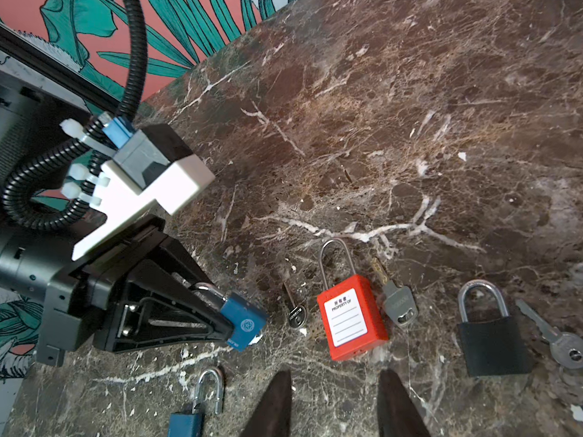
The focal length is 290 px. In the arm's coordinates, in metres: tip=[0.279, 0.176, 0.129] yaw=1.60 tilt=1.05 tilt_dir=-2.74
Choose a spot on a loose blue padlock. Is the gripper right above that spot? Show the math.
Loose blue padlock: pixel (185, 428)
Where the gripper would land: (427, 382)
Gap right in the image: about -0.219 m
Gap up in the image: about -0.035 m
Image right, in the arm's axes = (cos(yaw), sin(yaw)) = (cos(1.60), sin(1.60)) = (-0.029, 1.000)
Image up, in the arm's axes = (-sin(yaw), cos(yaw)) = (-1.000, -0.029)
Move = gap right * image right + gap up * image up = -0.219 * (-0.029, 1.000) + (-0.035) * (-1.000, -0.029) = (0.041, -0.218) m
Target = tip + move = (0.279, 0.176) + (0.041, -0.218) = (0.320, -0.042) m
Distance to move = sqrt(0.041^2 + (-0.218)^2) = 0.222 m
Lined up (within 0.02 m)? 0.222 >= 0.02, so no
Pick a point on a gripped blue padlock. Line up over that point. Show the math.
Gripped blue padlock: pixel (244, 324)
Where the gripper would land: (427, 382)
Gap right in the image: about -0.124 m
Gap up in the image: about 0.038 m
Image right, in the arm's axes = (cos(yaw), sin(yaw)) = (cos(1.60), sin(1.60)) = (-0.029, 1.000)
Image up, in the arm's axes = (-sin(yaw), cos(yaw)) = (-1.000, -0.029)
Move = gap right * image right + gap up * image up = -0.124 * (-0.029, 1.000) + 0.038 * (-1.000, -0.029) = (-0.034, -0.125) m
Target = tip + move = (0.279, 0.176) + (-0.034, -0.125) = (0.245, 0.051) m
Distance to move = sqrt((-0.034)^2 + (-0.125)^2) = 0.130 m
Lined up already (within 0.02 m)? 0.130 >= 0.02, so no
